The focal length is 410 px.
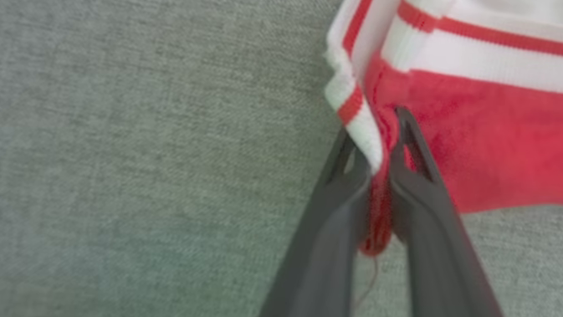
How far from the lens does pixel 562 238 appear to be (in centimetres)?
11.0

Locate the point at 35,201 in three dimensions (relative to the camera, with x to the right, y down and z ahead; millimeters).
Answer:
(-61, 10, 117)

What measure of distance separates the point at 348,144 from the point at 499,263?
0.061 metres

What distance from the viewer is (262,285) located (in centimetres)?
11.6

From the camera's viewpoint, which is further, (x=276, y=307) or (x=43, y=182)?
(x=43, y=182)

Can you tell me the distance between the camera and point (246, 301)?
117mm

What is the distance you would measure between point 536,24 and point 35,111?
5.08 inches

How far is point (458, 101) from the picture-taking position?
0.323 feet

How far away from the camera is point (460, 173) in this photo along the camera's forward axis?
0.338 feet

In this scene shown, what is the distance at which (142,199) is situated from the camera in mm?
115

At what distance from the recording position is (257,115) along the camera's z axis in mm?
111

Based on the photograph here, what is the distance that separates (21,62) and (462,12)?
0.114m

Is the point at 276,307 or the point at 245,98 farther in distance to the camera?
the point at 245,98

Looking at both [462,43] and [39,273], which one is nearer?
[462,43]

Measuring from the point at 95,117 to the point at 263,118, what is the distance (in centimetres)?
4.2

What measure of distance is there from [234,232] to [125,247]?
27 millimetres

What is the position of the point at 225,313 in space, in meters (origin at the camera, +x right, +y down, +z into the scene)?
(-0.014, 0.040, 0.118)

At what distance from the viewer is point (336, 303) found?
0.215 feet

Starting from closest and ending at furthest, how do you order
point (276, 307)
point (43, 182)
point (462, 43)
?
point (276, 307) < point (462, 43) < point (43, 182)

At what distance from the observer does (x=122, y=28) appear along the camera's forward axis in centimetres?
11.1

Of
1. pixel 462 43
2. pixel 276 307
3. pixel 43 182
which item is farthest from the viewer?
pixel 43 182

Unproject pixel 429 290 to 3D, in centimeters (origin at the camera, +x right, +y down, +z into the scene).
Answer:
(2.3, 2.1, 6.4)

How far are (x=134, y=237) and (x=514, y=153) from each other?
101 mm
